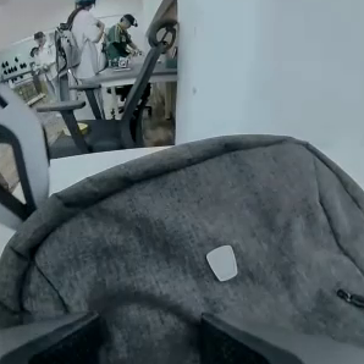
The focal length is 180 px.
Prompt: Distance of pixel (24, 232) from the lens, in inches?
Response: Estimated at 3.6 in.

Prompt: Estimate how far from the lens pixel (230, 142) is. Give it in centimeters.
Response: The depth is 14.7 cm.

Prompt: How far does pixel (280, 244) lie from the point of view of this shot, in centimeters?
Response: 12.1 cm or so.

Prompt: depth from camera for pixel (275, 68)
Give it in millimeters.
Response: Looks like 539 mm.

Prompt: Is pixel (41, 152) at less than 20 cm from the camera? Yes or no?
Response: yes

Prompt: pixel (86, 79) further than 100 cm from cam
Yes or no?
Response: yes

